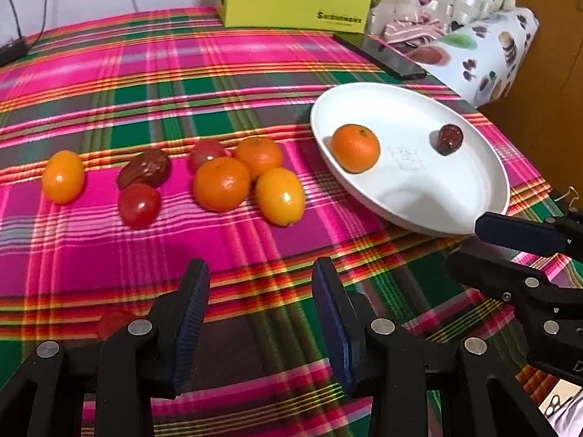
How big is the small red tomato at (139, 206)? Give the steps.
Physical size: about 2.9 cm
Endpoints: (139, 182), (139, 228)
Apparent size = 228 - 182 = 46 px
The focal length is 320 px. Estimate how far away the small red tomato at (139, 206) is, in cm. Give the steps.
Distance = focal length * physical size / apparent size = 320 * 2.9 / 46 = 20.2 cm
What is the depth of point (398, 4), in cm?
70.6
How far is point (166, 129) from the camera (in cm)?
27.2
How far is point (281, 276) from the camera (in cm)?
18.2
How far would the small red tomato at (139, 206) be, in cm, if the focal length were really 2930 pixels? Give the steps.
Distance = focal length * physical size / apparent size = 2930 * 2.9 / 46 = 184.7 cm
